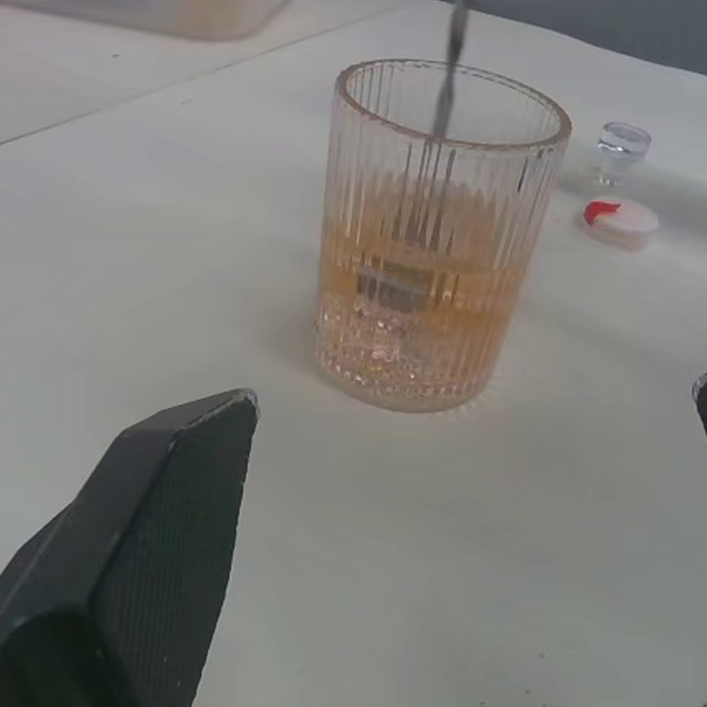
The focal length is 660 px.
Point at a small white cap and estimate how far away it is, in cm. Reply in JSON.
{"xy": [623, 222], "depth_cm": 34.5}
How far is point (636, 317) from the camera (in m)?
0.284
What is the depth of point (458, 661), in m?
0.152
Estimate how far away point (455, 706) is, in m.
0.144
